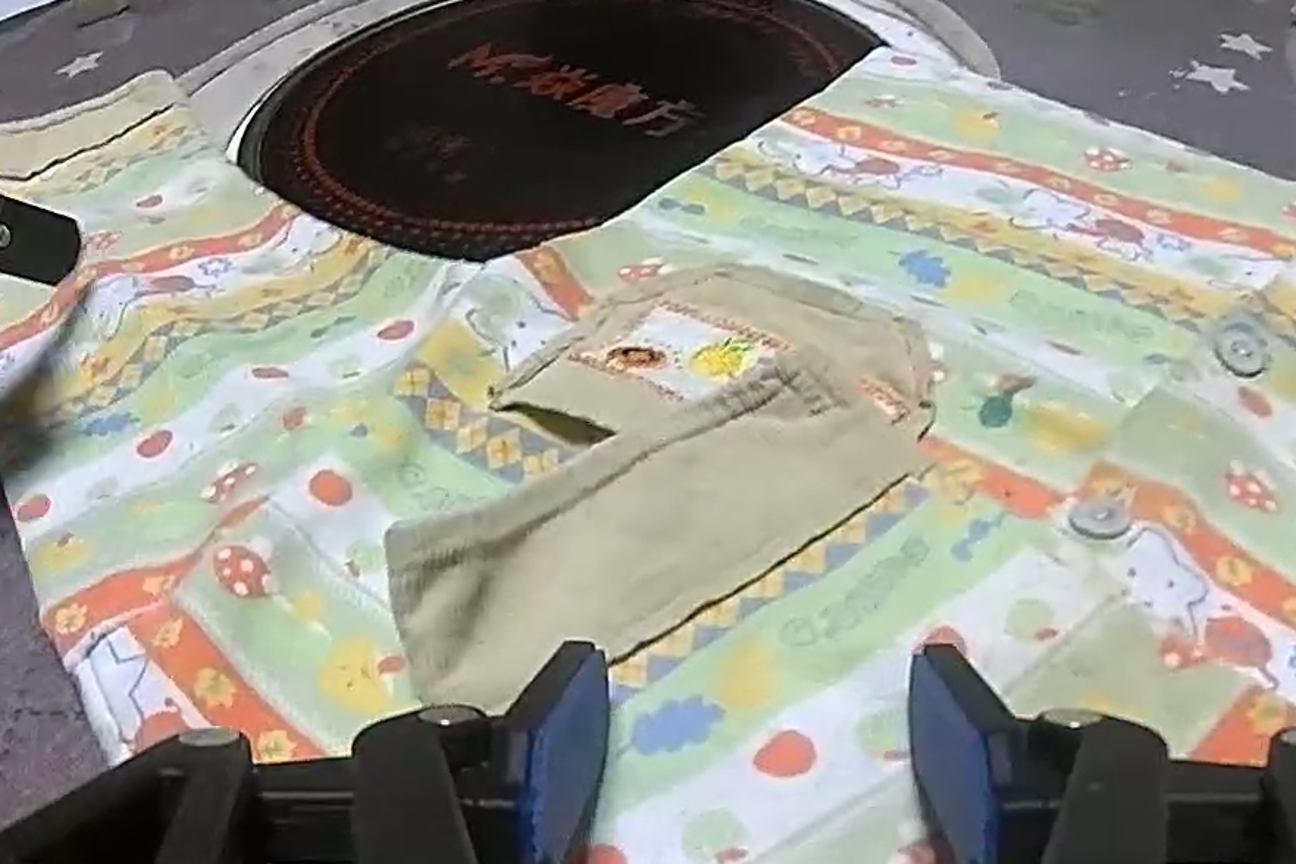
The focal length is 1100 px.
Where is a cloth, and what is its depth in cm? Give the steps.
Pixel: (670, 516)
Endpoints: (399, 639), (891, 424)
Size in the image = sqrt((891 - 399)^2 + (639 - 424)^2) = 537 px
Actual size: about 9.9 cm
Distance = focal length * actual size / size in the image = 1100 * 9.9 / 537 = 20.3 cm
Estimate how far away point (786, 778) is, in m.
0.155
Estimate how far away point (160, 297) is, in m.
0.266
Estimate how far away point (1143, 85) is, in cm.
36.4
